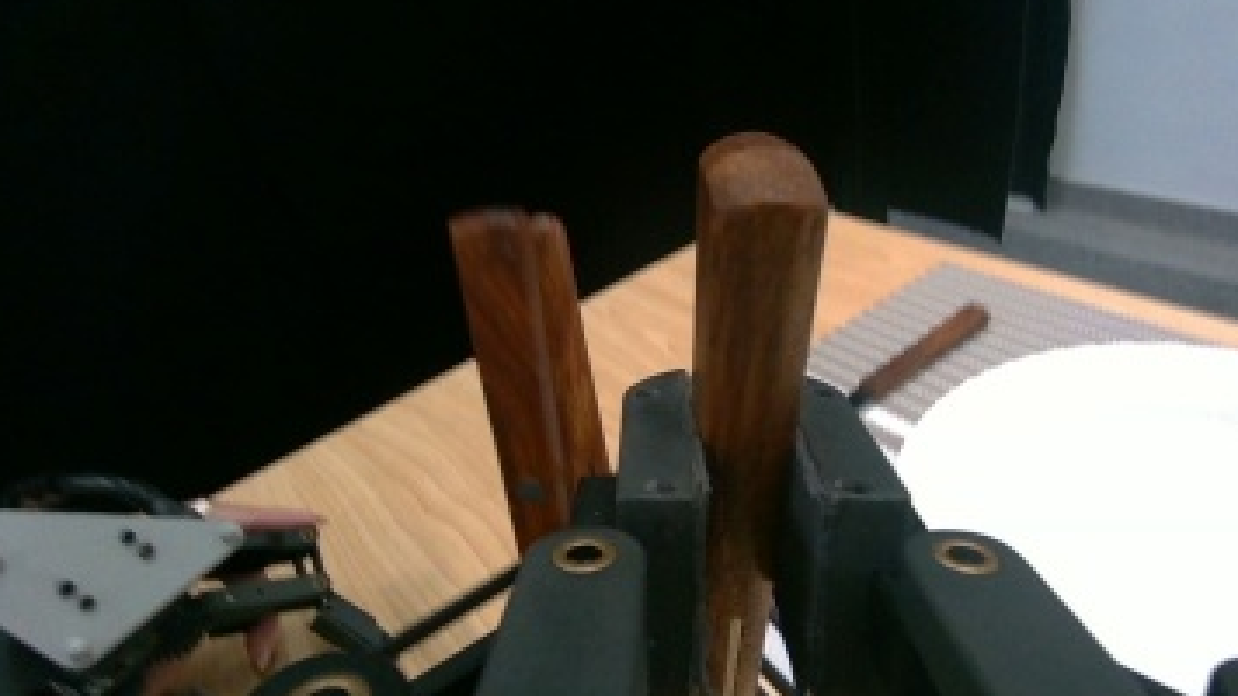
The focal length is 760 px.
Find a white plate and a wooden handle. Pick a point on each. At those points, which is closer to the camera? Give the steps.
White plate: at (1177, 471), depth ≈ 32.3 cm
Wooden handle: at (512, 259), depth ≈ 15.7 cm
Comparison: 15.7 < 32.3
Closer: wooden handle
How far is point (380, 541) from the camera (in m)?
0.405
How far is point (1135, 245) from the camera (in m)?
1.687
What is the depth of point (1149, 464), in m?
0.328
